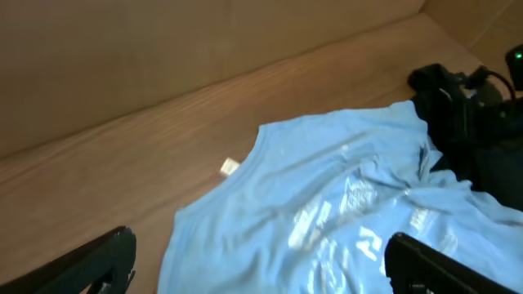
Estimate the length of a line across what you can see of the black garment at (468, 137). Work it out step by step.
Actual size ≈ 16.7 cm
Opposite edges: (452, 170), (493, 87)
Apparent size = √((493 − 452)² + (170 − 87)²) = 93 px
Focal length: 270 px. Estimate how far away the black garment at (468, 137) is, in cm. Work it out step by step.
Distance = focal length × actual size / apparent size = 270 × 16.7 / 93 = 48.5 cm
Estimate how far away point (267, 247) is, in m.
0.383
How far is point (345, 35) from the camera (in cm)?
65.0
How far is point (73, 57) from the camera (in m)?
0.314
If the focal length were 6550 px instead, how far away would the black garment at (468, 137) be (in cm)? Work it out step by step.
Distance = focal length × actual size / apparent size = 6550 × 16.7 / 93 = 1176.2 cm
